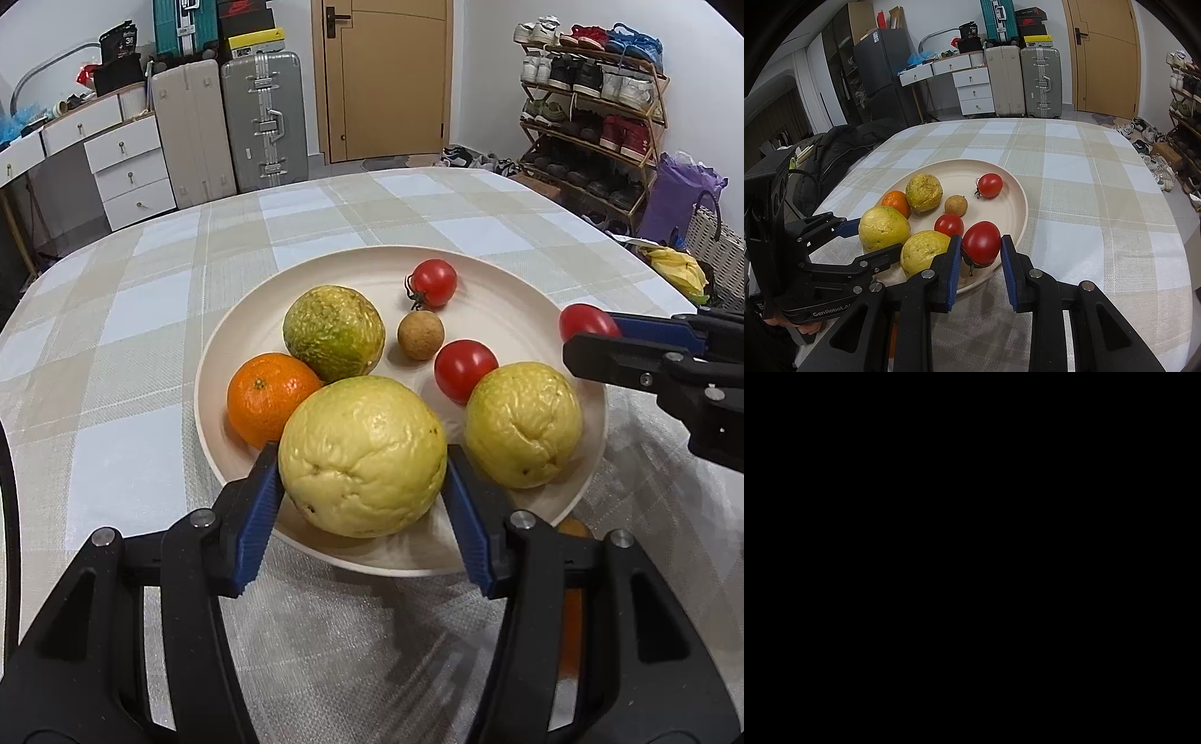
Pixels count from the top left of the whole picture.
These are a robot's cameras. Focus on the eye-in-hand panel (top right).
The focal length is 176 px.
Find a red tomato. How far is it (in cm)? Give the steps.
Location: (981, 242)
Edge pixels: (973, 224), (989, 266)
Apparent size = sqrt((989 - 973)^2 + (266 - 224)^2) = 45 px
Actual size: about 3.1 cm
Distance = focal length * actual size / apparent size = 176 * 3.1 / 45 = 12.1 cm
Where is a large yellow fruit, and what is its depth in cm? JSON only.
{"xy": [883, 227], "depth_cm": 15.1}
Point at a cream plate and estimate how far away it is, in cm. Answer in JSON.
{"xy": [1010, 205], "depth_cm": 20.3}
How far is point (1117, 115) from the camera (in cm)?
168.6
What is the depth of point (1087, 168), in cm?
23.9
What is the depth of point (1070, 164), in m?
0.254
